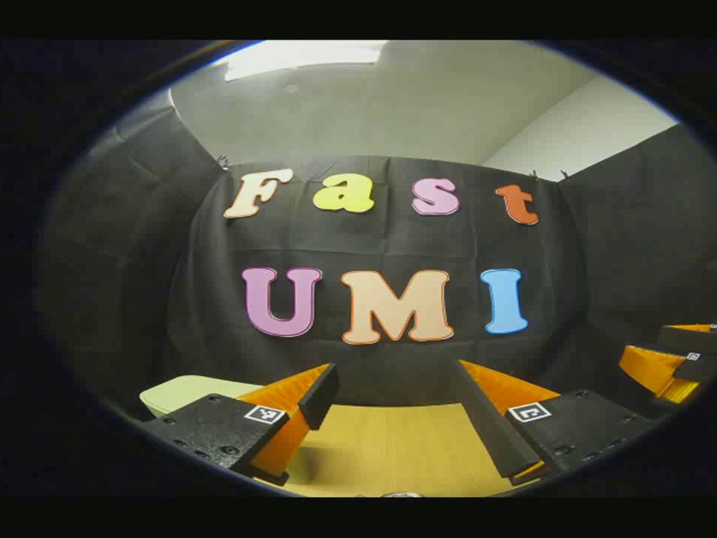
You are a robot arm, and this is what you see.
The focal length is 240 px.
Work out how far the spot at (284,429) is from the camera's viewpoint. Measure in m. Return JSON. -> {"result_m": 0.071}
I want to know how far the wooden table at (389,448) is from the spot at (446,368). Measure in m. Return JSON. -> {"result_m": 0.350}
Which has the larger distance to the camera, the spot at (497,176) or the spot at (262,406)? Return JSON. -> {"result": "spot at (497,176)"}
